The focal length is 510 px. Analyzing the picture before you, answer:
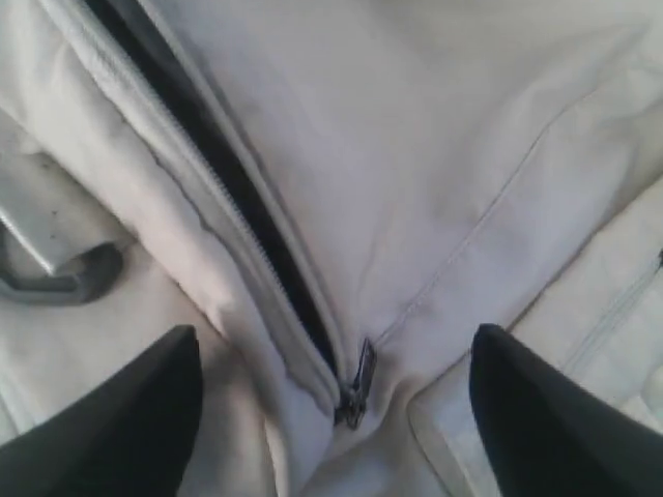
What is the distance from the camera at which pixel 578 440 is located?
73 mm

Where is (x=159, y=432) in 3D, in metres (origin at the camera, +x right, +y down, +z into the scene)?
(-0.031, 0.038, 0.093)

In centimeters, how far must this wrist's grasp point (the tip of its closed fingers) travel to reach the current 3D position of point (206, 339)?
3.3

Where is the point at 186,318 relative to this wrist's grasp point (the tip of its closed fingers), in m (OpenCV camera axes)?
(-0.037, -0.009, 0.008)

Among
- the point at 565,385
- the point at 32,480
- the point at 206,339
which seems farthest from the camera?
the point at 206,339

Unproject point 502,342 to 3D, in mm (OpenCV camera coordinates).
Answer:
(35, 24, 105)

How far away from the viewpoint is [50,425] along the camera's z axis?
0.077 m

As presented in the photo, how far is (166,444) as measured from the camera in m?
0.097

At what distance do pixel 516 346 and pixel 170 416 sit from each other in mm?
69

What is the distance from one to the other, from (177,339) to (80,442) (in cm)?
3.5

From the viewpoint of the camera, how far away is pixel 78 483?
65 millimetres

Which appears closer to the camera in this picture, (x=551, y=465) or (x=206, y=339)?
(x=551, y=465)

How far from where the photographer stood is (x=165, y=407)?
9.6 cm

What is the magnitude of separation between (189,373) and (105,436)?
3.3 cm

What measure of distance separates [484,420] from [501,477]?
0.037ft

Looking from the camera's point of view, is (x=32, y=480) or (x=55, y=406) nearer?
(x=32, y=480)

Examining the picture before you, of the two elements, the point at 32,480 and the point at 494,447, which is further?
the point at 494,447

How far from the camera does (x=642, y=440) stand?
0.073 m

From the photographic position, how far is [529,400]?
0.089 m

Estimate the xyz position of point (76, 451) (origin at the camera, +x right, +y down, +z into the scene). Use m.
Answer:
(-0.034, 0.030, 0.069)

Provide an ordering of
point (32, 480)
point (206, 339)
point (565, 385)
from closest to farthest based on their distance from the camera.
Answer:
point (32, 480), point (565, 385), point (206, 339)

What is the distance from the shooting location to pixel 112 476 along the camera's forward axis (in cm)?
7.5

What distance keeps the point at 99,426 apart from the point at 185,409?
3.1cm

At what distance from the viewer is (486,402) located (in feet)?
0.357

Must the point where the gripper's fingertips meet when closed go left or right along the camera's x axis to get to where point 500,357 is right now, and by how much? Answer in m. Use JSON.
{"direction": "right", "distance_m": 0.032}
